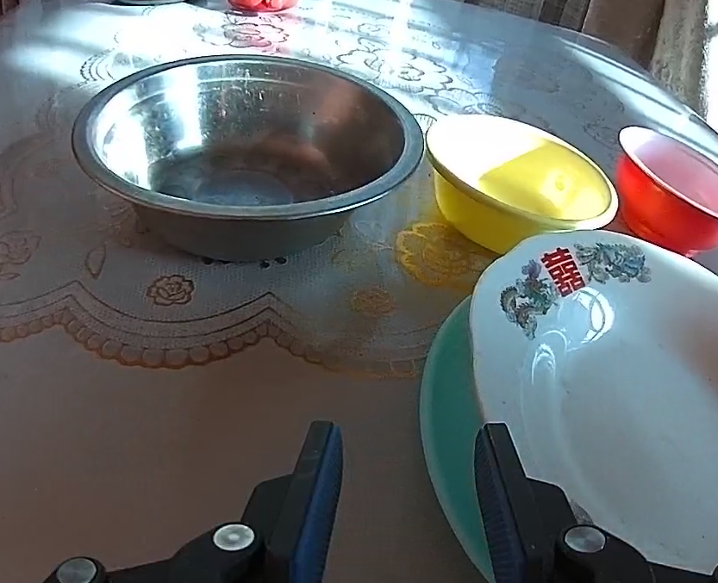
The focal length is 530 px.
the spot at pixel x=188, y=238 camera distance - 225 mm
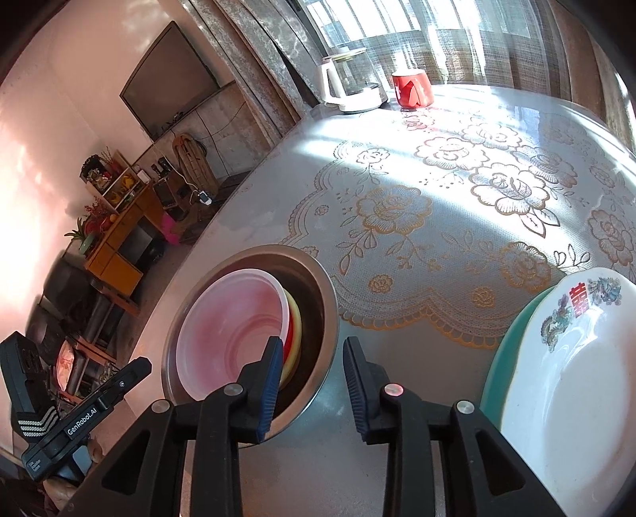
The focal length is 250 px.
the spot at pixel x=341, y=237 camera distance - 269 mm
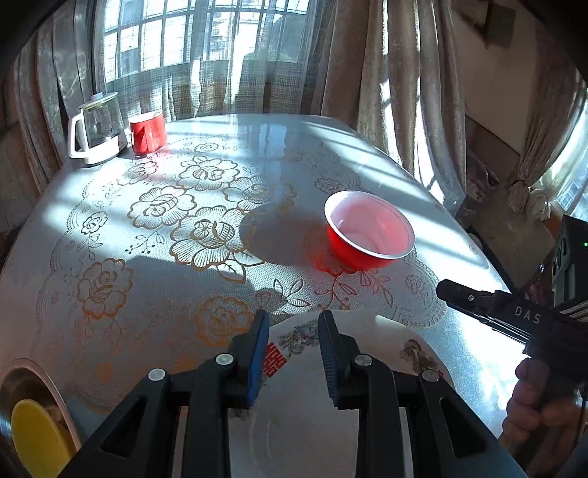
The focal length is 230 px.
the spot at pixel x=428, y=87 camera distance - 675 mm
